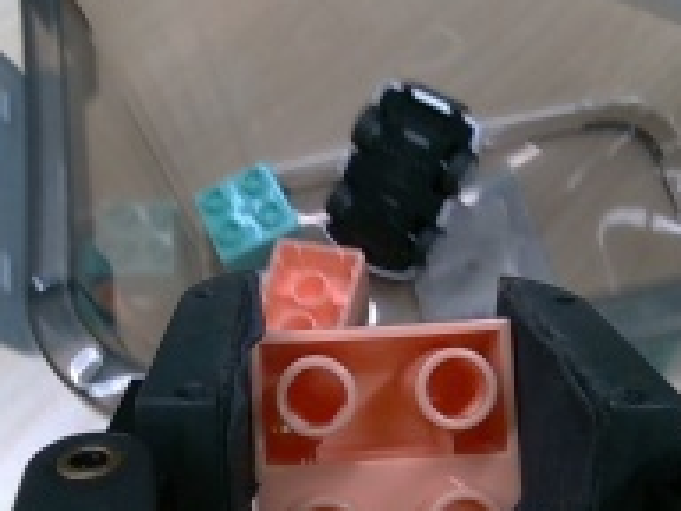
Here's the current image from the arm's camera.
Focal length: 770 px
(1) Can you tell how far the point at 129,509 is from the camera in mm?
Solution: About 63 mm
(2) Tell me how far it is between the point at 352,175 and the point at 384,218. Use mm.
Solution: About 20 mm
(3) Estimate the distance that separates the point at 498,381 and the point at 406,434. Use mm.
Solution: About 13 mm
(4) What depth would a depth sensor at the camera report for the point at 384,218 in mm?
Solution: About 276 mm
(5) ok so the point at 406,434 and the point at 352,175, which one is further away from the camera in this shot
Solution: The point at 352,175
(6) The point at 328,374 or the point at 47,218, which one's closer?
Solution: The point at 328,374
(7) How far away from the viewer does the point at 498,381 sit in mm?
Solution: About 97 mm
